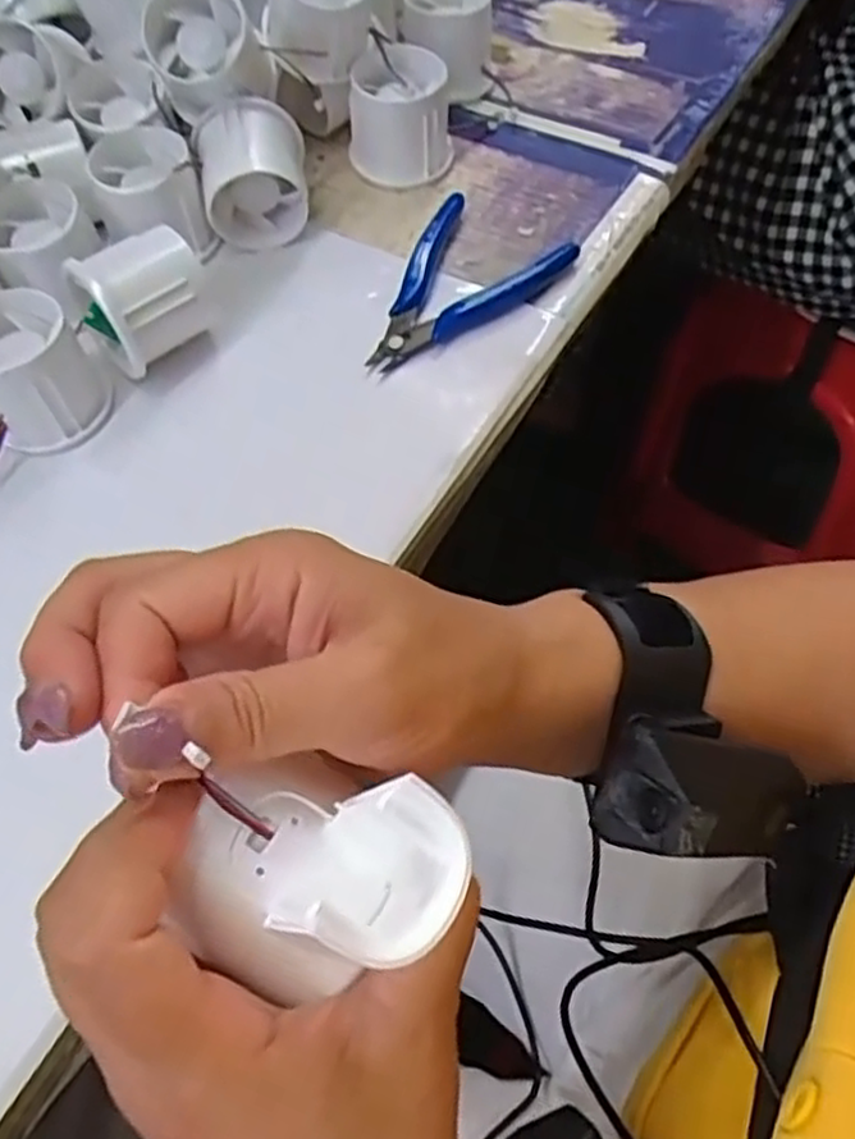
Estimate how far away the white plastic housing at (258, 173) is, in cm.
45.4
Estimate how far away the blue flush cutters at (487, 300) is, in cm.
43.6
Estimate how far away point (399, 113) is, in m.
0.455
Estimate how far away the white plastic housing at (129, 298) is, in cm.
41.0
